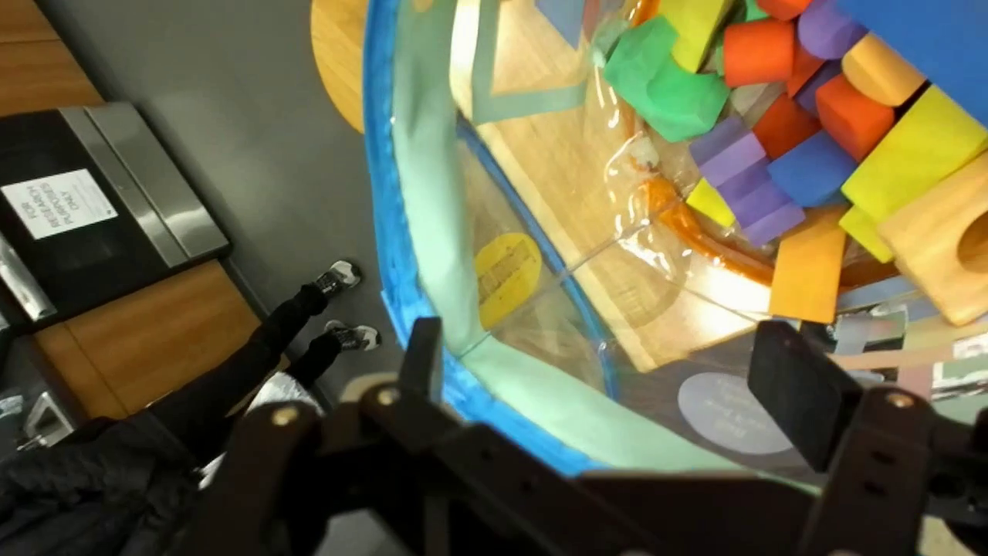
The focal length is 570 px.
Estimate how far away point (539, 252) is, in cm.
50.7
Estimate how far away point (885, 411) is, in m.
0.111
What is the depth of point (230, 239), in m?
2.426
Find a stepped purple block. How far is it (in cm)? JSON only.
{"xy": [725, 151], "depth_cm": 35.2}
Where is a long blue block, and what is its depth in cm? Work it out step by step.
Pixel: (811, 171)
Endpoints: (792, 149), (834, 191)
Size in the image = sqrt((834 - 792)^2 + (191 - 149)^2) = 59 px
Actual size ≈ 3.6 cm
Distance = focal length * actual size / size in the image = 570 * 3.6 / 59 = 34.8 cm
